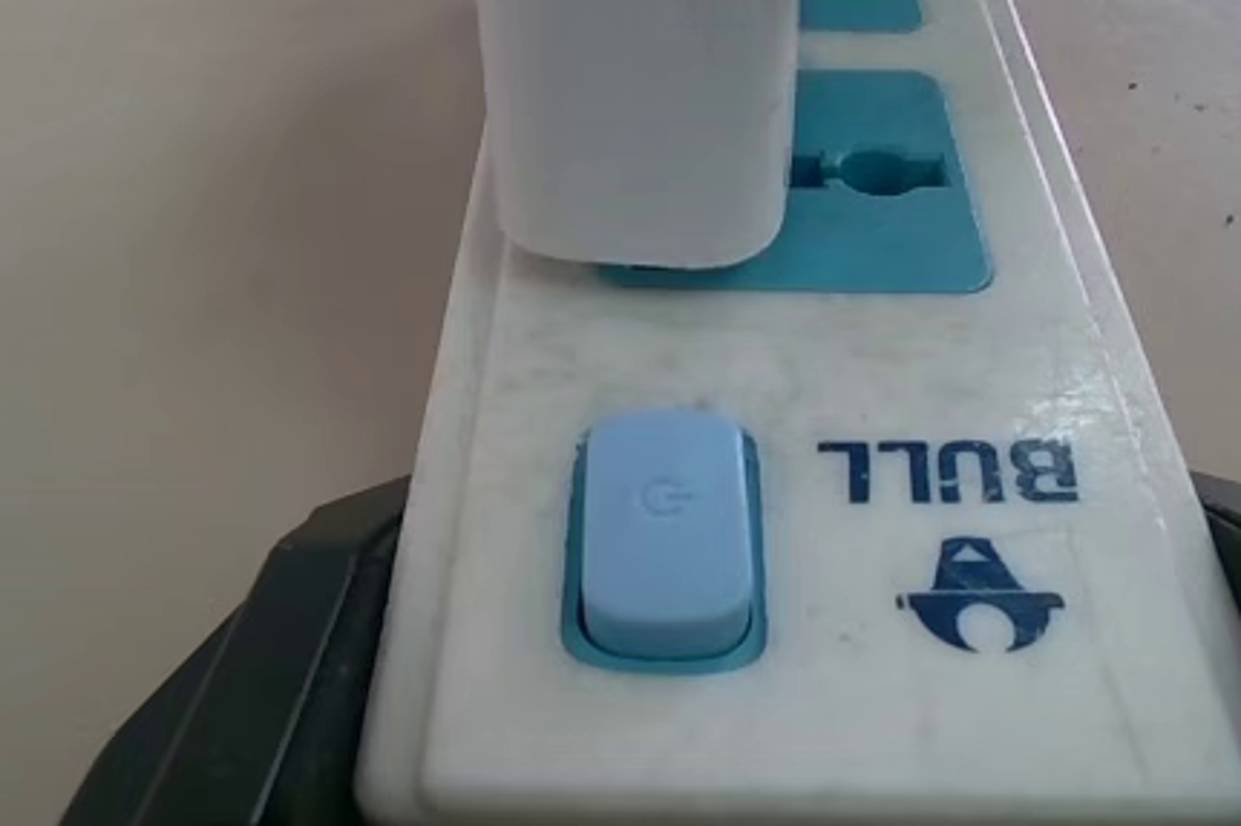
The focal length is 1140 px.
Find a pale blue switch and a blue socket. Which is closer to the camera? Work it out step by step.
Pale blue switch: at (663, 536), depth ~ 7.4 cm
Blue socket: at (905, 237), depth ~ 9.7 cm
Comparison: 7.4 < 9.7
Closer to the camera: pale blue switch
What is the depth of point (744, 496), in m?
0.077
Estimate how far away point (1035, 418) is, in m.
0.084
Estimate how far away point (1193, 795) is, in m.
0.067
